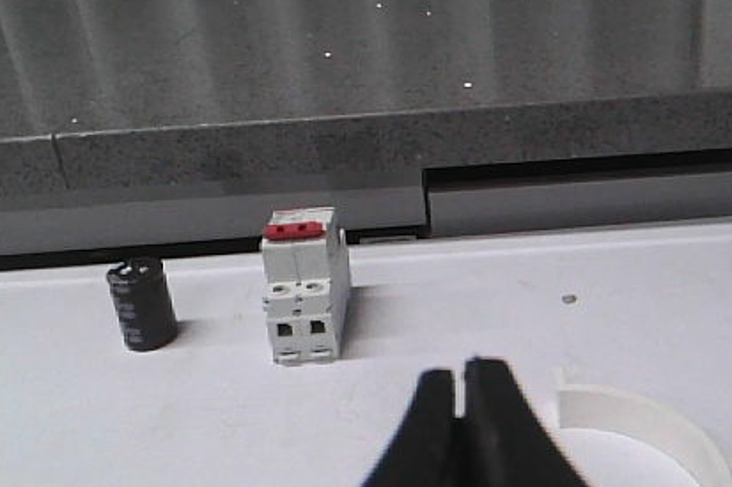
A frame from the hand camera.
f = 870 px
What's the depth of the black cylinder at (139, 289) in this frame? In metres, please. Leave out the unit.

0.482

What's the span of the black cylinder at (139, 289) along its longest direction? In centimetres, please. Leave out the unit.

5.4

